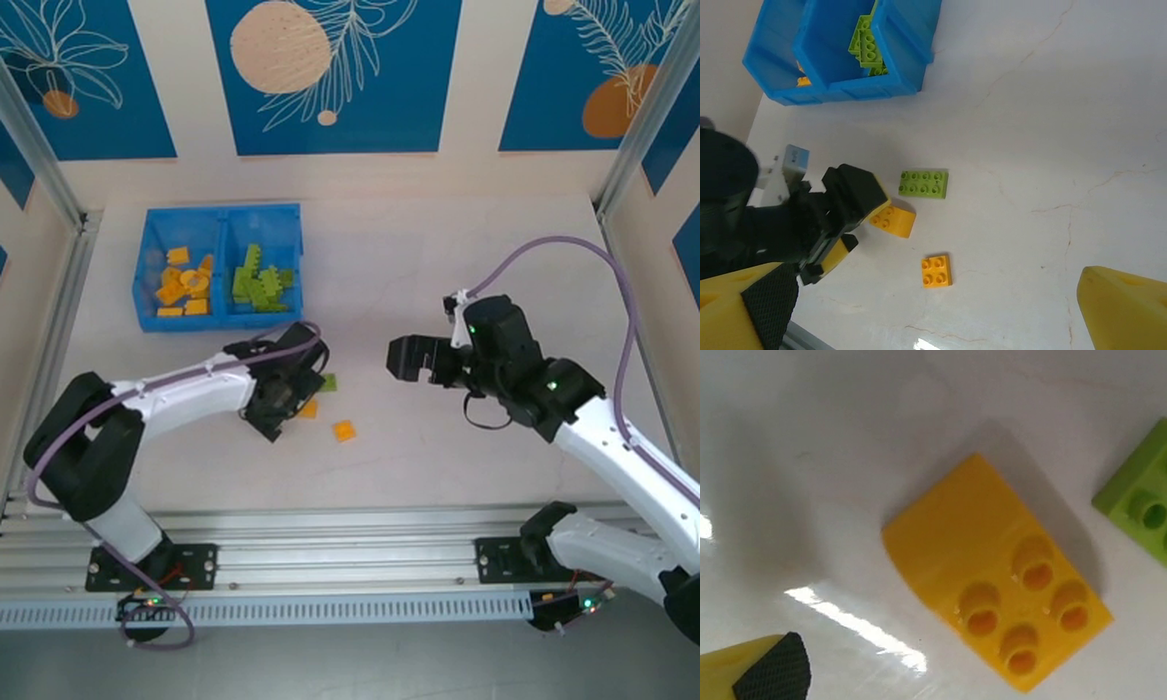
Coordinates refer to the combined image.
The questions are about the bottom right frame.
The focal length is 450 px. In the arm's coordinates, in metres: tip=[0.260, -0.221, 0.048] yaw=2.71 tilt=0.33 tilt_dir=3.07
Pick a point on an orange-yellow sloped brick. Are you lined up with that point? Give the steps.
Orange-yellow sloped brick: pixel (999, 575)
Going straight down, the gripper lands at: (977, 626)
Error right in the picture ~ 0.007 m
Error up in the picture ~ 0.010 m
Picture right, in the arm's axes = (cos(yaw), sin(yaw)) = (cos(2.71), sin(2.71)) = (-0.908, 0.418)
Picture up, in the arm's axes = (-sin(yaw), cos(yaw)) = (-0.418, -0.908)
Move = error right * picture right + error up * picture up = 0.007 * (-0.908, 0.418) + 0.010 * (-0.418, -0.908) = (-0.011, -0.006) m
New position = tip + move = (0.260, -0.221) + (-0.011, -0.006) = (0.249, -0.227) m
Length of the move = sqrt((-0.011)**2 + (-0.006)**2) = 0.013 m
Lined up (within 0.02 m)? 0.013 < 0.02, so yes
